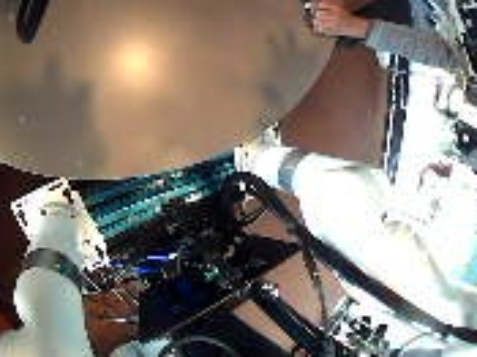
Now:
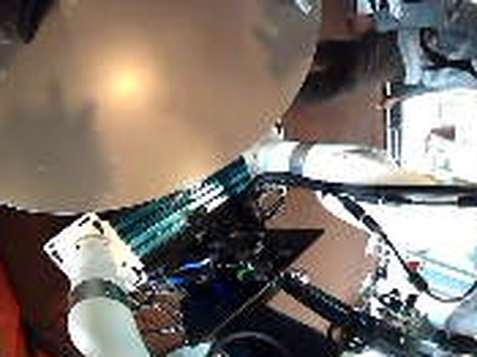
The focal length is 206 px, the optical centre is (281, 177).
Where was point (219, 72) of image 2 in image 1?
[225, 61]
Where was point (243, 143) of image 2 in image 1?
[236, 139]
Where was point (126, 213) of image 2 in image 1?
[101, 188]
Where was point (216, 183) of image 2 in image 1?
[200, 175]
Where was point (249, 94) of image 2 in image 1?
[251, 90]
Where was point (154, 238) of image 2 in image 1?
[124, 220]
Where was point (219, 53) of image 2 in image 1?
[229, 41]
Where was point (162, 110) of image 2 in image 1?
[157, 86]
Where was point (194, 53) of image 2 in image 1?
[204, 36]
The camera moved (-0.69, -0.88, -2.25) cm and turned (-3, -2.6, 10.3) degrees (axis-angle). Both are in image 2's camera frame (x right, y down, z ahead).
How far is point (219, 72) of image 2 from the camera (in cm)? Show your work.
In image 1: (225, 61)
Lens distortion: too large to triangulate
Depth ≈ 32.4 cm
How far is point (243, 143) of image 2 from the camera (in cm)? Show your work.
In image 1: (236, 139)
Lens distortion: small
With the camera's turn undone = (236, 139) rotated by (3, 2.6, -10.3) degrees = (238, 136)
Shift in y = 136 - 143 = -7 px, too small to triangulate
Depth ≈ 39.4 cm
